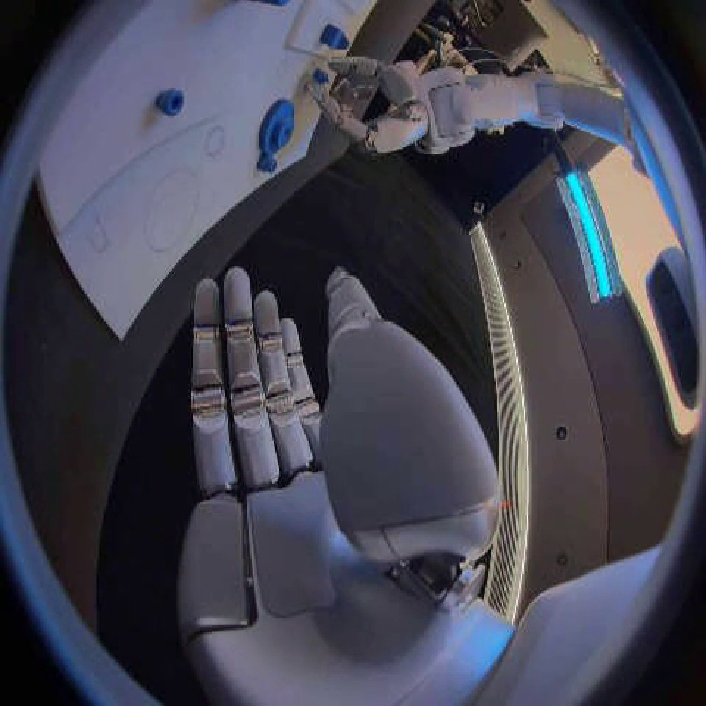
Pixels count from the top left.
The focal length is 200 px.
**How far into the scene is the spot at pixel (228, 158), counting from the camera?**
14.7 centimeters

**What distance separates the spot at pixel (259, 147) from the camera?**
18.2 centimeters

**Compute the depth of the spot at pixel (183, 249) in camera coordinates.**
15.7 centimeters

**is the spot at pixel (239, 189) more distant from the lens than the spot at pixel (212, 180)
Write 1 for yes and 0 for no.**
1

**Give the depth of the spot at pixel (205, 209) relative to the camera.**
16.1 centimeters

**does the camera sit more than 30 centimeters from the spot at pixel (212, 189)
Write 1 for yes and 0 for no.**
0

